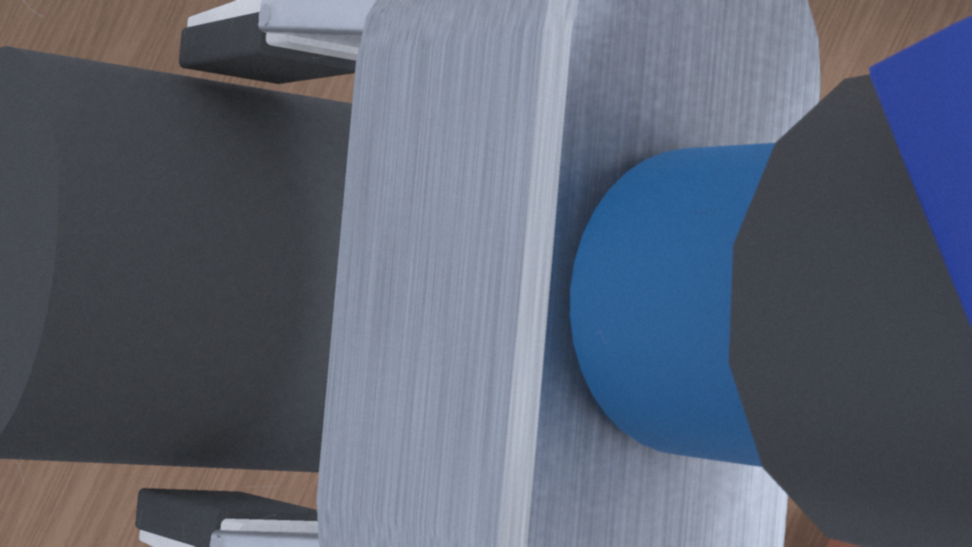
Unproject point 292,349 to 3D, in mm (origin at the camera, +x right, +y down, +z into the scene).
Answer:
(-41, 16, 414)

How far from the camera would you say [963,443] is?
8.31 inches

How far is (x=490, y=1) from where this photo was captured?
29.9cm

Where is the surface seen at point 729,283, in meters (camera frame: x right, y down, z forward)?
(0.032, 0.001, 0.252)

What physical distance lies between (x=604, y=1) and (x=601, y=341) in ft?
0.168

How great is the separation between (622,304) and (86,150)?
15.8 cm

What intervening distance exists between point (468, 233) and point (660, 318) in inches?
1.72

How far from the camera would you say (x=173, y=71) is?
2.494 feet

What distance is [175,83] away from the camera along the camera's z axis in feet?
1.386

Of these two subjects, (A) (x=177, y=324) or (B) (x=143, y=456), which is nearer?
(A) (x=177, y=324)

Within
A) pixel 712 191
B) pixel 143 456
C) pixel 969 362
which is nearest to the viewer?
pixel 969 362

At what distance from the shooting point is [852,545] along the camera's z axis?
71.5cm

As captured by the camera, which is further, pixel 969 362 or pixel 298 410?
pixel 298 410

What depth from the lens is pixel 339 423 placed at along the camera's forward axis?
0.324m

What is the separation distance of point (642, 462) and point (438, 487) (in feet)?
0.103

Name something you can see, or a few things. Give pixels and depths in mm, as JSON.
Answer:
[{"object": "mug", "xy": [165, 266], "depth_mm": 395}]

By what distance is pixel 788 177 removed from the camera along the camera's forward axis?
23.7cm

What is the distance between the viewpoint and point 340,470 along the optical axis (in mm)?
322
